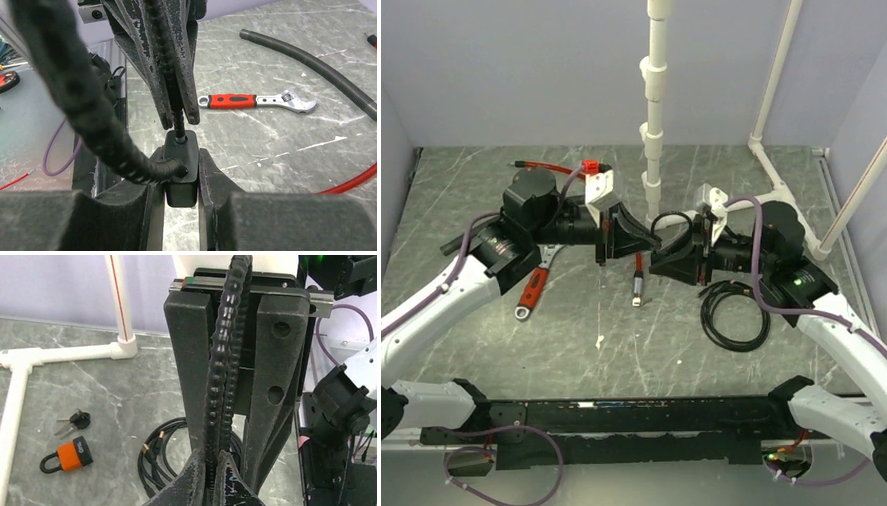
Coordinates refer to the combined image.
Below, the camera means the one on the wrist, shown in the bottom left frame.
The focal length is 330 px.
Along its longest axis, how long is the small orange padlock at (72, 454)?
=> I'd put the small orange padlock at (72, 454) at 8.0 centimeters.
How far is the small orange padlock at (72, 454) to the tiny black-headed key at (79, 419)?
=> roughly 7.2 centimeters
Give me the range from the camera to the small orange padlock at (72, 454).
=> Looks like 49.0 centimeters.
